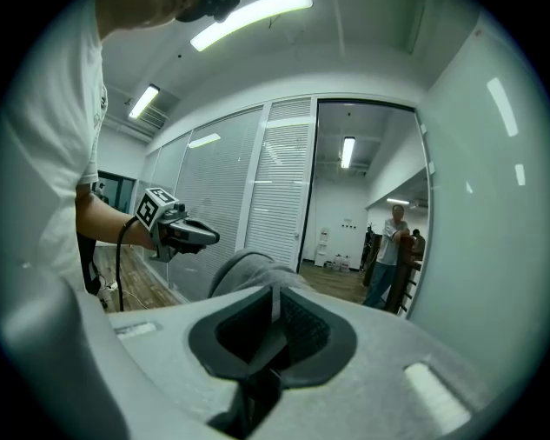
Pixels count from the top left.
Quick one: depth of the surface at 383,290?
approx. 1.926 m
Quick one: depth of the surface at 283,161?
approx. 1.038 m
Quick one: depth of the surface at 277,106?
approx. 1.107 m
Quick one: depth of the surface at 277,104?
approx. 1.109 m
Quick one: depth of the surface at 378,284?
approx. 1.942 m
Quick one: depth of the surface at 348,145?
approx. 2.477 m
